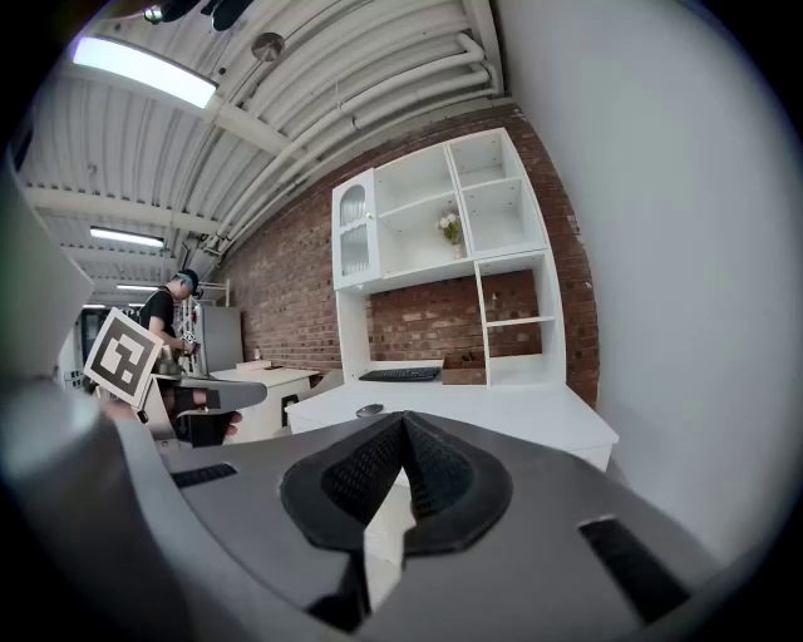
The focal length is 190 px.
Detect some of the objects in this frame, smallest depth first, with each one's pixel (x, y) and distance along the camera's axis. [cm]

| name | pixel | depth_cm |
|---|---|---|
| white desk | [552, 415] | 39.7 |
| brown cardboard box | [456, 370] | 79.0 |
| black keyboard | [413, 374] | 92.0 |
| white desk | [260, 421] | 98.7 |

